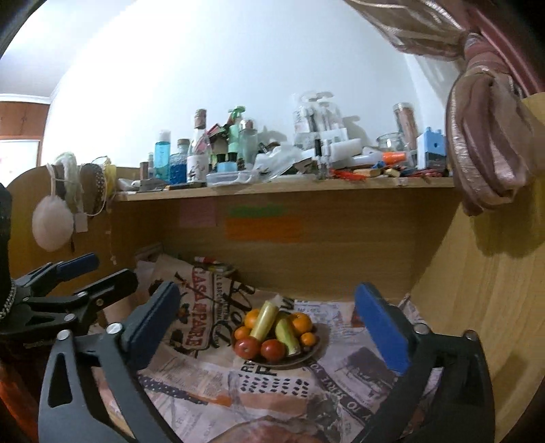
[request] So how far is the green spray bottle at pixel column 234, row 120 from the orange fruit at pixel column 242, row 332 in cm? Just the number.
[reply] 49.1
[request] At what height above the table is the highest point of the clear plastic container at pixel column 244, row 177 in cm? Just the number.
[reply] 35.4
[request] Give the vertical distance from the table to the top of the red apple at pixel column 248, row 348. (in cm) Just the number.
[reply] 6.0
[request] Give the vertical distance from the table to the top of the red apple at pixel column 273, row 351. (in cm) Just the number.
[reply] 5.4
